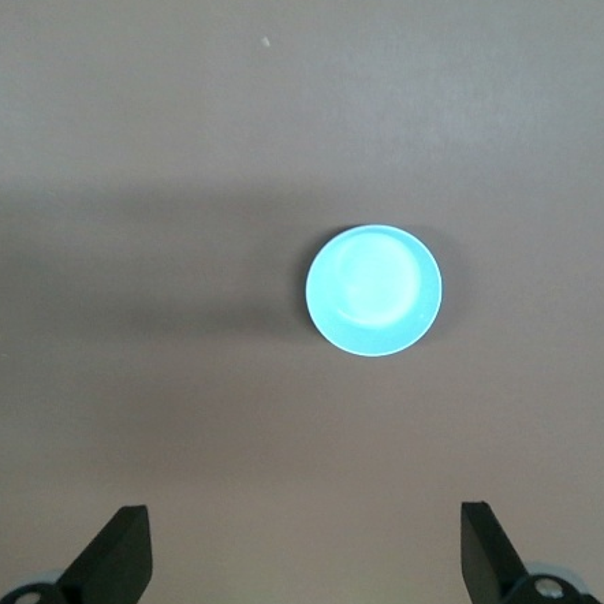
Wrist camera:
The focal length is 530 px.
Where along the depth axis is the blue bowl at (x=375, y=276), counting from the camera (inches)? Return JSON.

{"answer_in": 19.5}

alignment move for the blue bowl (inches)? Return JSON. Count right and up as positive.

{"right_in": 1.8, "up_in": 2.4}

